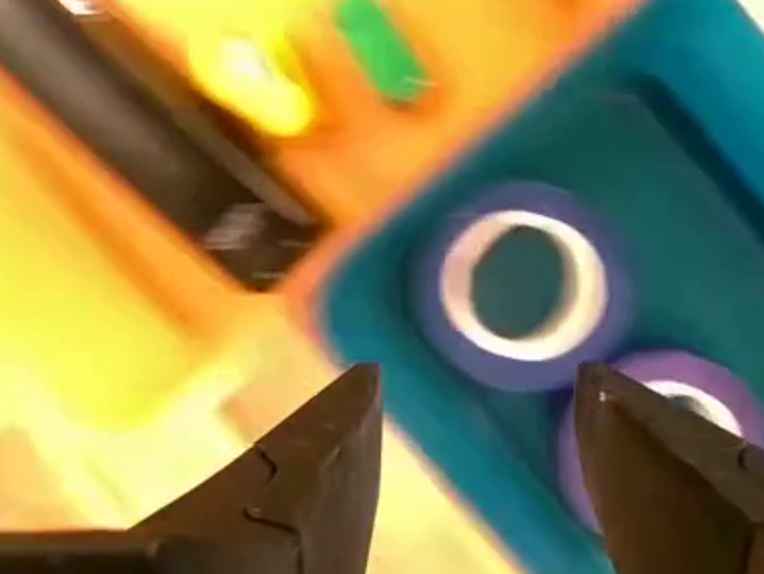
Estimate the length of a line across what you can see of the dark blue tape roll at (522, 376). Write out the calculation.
Real span ≈ 6.4 cm
Opposite edges: (452, 363), (595, 220)
Apparent span = √((595 - 452)² + (363 - 220)²) = 202 px
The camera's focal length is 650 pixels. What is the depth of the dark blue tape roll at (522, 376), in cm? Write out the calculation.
Distance = focal length · real span / apparent span = 650 · 6.4 / 202 = 20.6 cm
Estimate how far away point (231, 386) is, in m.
0.218
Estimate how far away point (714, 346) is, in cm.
21.2
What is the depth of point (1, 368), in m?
0.220
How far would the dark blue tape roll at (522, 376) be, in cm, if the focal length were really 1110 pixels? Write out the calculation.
Distance = focal length · real span / apparent span = 1110 · 6.4 / 202 = 35.2 cm
